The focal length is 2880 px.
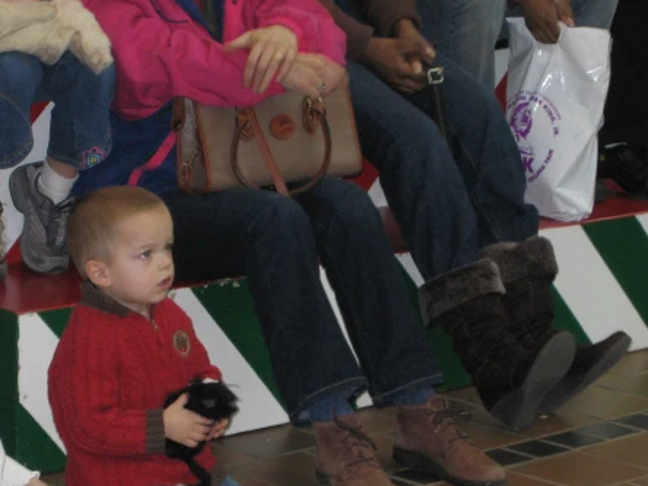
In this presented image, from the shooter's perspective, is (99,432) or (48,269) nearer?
(99,432)

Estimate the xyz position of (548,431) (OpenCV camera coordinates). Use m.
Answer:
(0.56, 0.47, 7.21)

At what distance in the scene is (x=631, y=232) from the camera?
8.32 meters

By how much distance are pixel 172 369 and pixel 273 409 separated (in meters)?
1.43

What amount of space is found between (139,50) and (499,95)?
2.42 m

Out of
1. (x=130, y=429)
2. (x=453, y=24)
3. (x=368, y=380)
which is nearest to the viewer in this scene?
(x=130, y=429)

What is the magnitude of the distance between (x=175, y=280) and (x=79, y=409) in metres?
1.27

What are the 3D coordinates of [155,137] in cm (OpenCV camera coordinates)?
(-40, -25, 678)

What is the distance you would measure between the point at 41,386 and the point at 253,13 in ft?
3.63

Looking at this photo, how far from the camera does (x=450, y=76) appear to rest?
7.53 m

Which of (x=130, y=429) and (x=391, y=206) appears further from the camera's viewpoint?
(x=391, y=206)

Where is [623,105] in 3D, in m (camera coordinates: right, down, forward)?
(0.91, -0.42, 8.79)

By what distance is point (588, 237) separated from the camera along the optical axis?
8.18 m

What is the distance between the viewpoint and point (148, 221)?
578 centimetres

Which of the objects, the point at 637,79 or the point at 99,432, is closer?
the point at 99,432

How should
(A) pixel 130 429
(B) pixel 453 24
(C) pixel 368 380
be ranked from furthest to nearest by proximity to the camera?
1. (B) pixel 453 24
2. (C) pixel 368 380
3. (A) pixel 130 429

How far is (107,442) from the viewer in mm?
5624

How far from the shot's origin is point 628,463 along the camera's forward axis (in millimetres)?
6803

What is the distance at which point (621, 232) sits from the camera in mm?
8290

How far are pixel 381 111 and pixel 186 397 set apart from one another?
1.68 meters

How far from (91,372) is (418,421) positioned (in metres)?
1.16

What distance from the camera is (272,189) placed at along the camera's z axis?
22.1ft

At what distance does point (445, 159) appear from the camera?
7053mm
